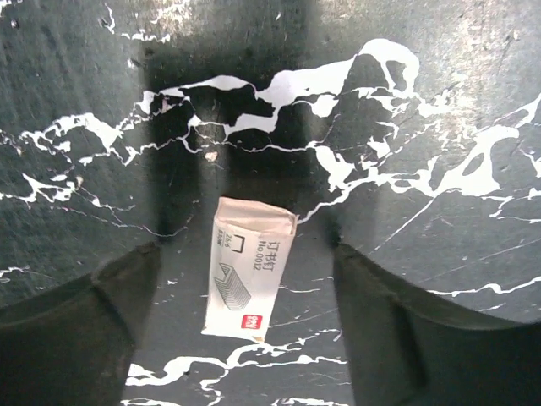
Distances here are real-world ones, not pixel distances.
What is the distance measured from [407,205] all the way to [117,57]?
4.53 inches

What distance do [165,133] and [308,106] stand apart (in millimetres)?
51

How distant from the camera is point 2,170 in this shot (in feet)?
0.45

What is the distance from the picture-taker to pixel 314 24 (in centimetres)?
11.0

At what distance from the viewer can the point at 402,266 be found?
0.521ft

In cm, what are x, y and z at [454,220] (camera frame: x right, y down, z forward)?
(7.3, 0.7, 14.6)

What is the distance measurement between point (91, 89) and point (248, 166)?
5.9 cm

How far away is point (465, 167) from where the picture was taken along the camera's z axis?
134 millimetres

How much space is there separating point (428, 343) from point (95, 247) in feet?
0.45

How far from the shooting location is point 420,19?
0.357ft

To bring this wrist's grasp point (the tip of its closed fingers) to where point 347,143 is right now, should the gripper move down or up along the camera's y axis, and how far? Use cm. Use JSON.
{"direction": "up", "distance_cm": 4.0}

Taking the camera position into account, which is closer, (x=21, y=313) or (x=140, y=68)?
(x=21, y=313)

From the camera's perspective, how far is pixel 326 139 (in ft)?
0.42

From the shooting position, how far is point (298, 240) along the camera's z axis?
6.00 inches

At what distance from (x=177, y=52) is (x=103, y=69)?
0.083 ft

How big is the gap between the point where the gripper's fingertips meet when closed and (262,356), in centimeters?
7.6

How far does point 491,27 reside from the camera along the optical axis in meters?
0.11

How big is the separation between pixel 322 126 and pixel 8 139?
113mm

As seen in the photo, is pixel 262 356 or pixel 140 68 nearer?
pixel 140 68

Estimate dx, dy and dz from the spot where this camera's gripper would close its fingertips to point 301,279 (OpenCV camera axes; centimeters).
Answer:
(2.4, 1.5, 1.5)

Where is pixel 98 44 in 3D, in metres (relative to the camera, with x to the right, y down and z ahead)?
(-0.054, -0.050, 0.113)

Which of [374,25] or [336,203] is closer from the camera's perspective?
[374,25]

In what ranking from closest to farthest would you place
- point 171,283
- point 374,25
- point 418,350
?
1. point 418,350
2. point 374,25
3. point 171,283

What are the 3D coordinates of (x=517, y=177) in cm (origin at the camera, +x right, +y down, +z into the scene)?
(9.1, -0.9, 13.5)

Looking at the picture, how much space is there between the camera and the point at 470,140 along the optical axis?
128mm

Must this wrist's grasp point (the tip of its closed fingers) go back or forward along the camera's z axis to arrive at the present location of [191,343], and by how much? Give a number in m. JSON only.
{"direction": "forward", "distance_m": 0.040}

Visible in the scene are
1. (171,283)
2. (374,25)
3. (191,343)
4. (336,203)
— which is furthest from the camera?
(191,343)
